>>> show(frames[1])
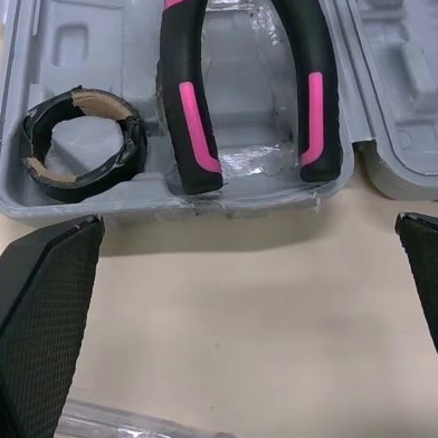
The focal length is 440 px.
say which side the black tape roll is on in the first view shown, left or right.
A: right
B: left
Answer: B: left
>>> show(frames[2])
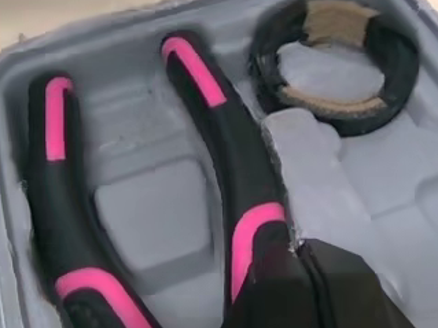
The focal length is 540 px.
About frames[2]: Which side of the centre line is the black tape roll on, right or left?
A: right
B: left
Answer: A: right
